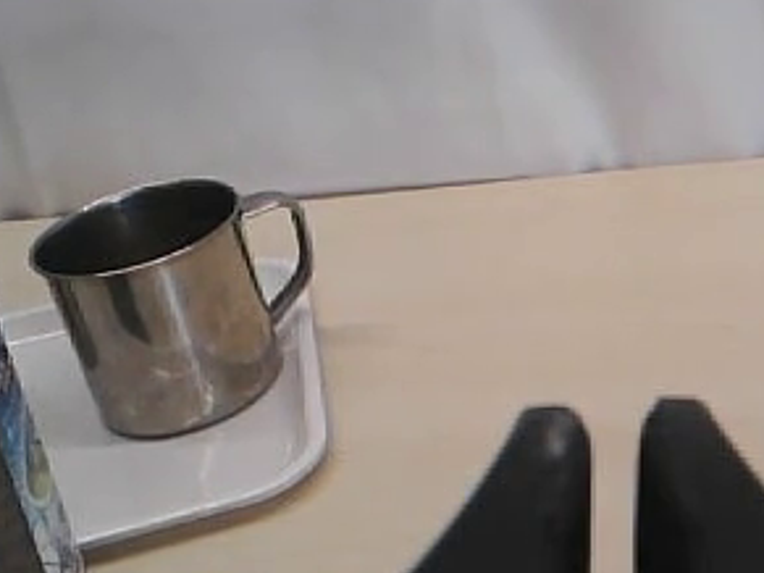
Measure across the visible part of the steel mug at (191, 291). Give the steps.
True size ≈ 11.4 cm
Edge pixels: (144, 187), (243, 405)
Apparent size = √((243 - 144)² + (405 - 187)²) = 239 px
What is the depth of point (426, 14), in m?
0.744
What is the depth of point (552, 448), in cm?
10.5
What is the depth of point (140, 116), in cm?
78.5
